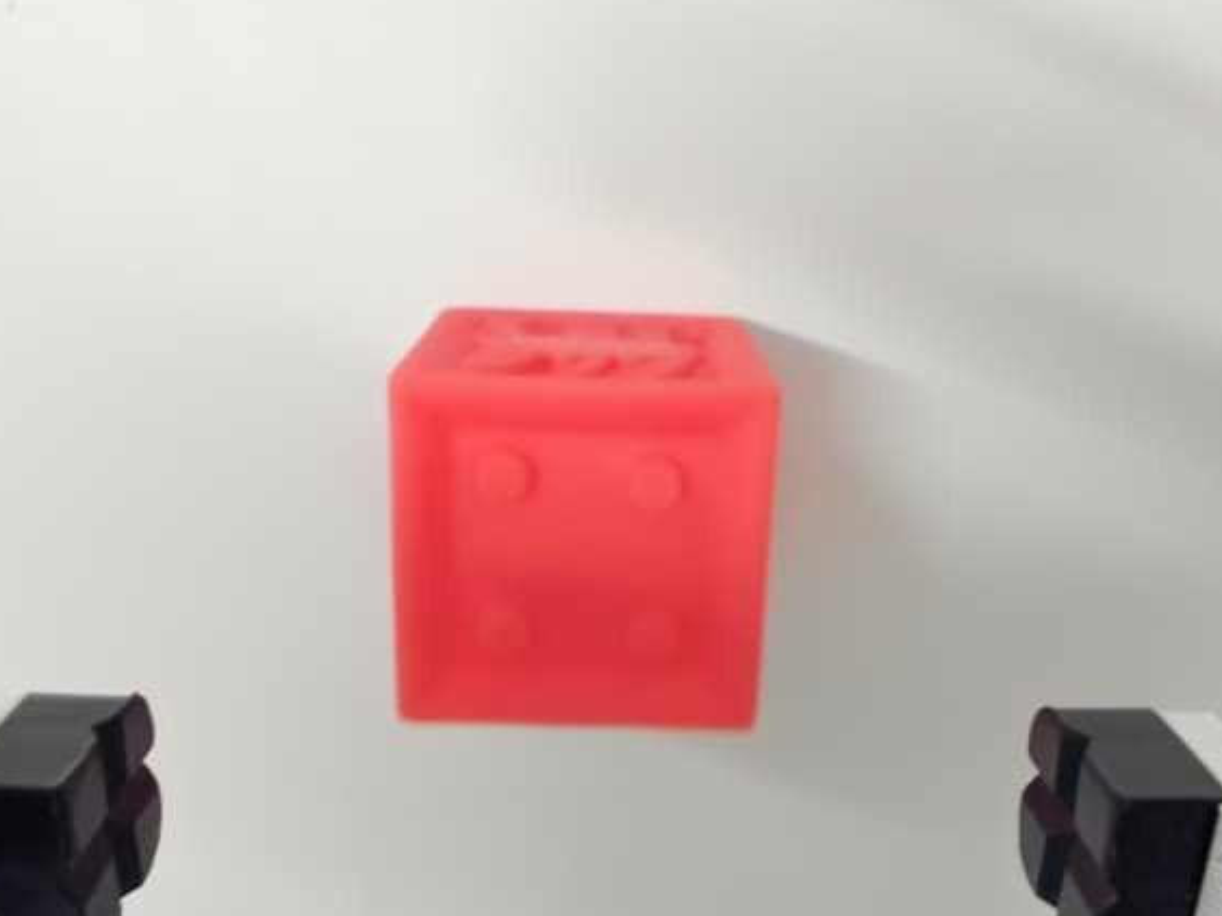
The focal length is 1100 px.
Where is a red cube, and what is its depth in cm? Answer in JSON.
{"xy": [582, 459], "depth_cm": 15.4}
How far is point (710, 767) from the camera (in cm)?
22.5
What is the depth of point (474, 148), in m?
0.191
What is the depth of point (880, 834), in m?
0.229
